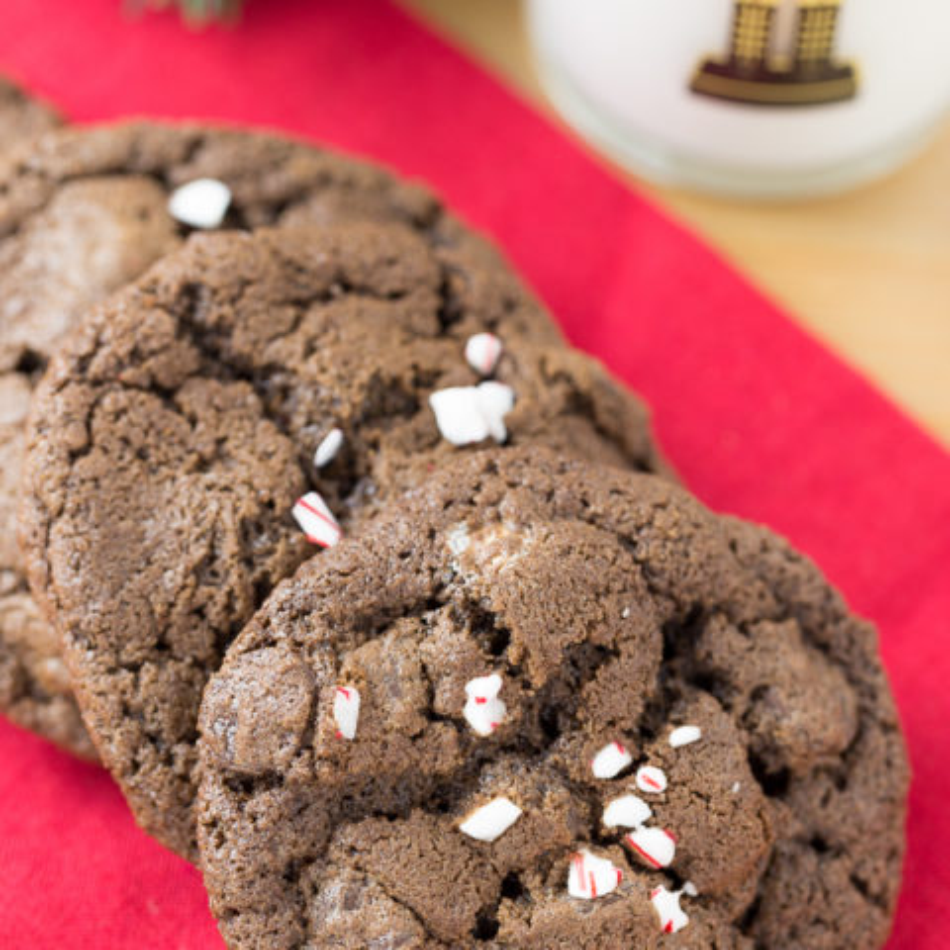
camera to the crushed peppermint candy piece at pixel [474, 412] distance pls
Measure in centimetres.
about 24.6cm
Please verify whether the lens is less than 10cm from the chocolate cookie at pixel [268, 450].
no
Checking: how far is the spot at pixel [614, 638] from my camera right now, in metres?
about 0.229m
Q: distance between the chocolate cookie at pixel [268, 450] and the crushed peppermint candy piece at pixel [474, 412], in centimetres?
about 2.5cm
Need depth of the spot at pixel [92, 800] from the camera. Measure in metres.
about 0.258m
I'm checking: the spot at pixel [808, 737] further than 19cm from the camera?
yes
